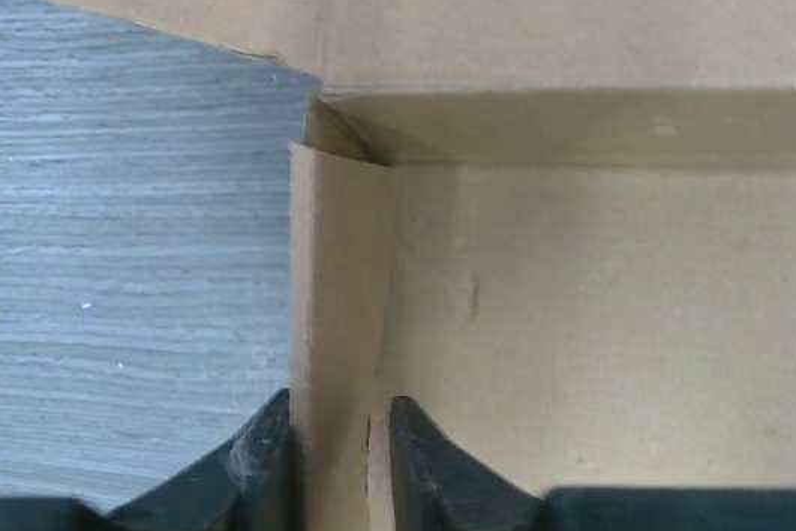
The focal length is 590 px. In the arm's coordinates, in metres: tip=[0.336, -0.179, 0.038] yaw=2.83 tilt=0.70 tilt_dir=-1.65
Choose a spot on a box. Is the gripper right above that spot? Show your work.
Box: at (559, 171)
Where the gripper would land: (339, 399)
Offset right in the picture ≈ 0.052 m
Offset up in the picture ≈ 0.057 m
Picture right, in the arm's axes = (cos(yaw), sin(yaw)) = (cos(2.83), sin(2.83)) = (-0.952, 0.307)
Picture up, in the arm's axes = (-sin(yaw), cos(yaw)) = (-0.307, -0.952)
Move = offset right × picture right + offset up × picture up = 0.052 × (-0.952, 0.307) + 0.057 × (-0.307, -0.952) = (-0.067, -0.038) m
Target = tip + move = (0.336, -0.179) + (-0.067, -0.038) = (0.269, -0.217) m
Distance to move = √((-0.067)² + (-0.038)²) = 0.077 m
Lined up (within 0.02 m)? 0.077 ≥ 0.02, so no
